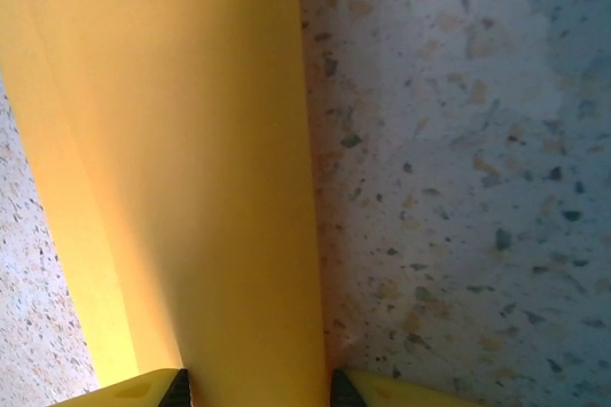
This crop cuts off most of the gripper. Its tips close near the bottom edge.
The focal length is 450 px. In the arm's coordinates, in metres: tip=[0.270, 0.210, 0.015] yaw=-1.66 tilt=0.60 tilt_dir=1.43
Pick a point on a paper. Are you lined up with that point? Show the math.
Paper: at (173, 173)
Where the gripper would land if it went straight down: (261, 390)
Gap right in the picture ≈ -0.021 m
Gap up in the picture ≈ 0.043 m
Picture right, in the arm's axes = (cos(yaw), sin(yaw)) = (cos(-1.66), sin(-1.66)) = (-0.089, -0.996)
Picture up, in the arm's axes = (-sin(yaw), cos(yaw)) = (0.996, -0.089)
Move = gap right * picture right + gap up * picture up = -0.021 * (-0.089, -0.996) + 0.043 * (0.996, -0.089) = (0.045, 0.017) m
Goal = tip + move = (0.270, 0.210) + (0.045, 0.017) = (0.315, 0.227) m
Length of the move = sqrt(0.045^2 + 0.017^2) = 0.048 m
Lined up (within 0.02 m)? 0.048 >= 0.02, so no
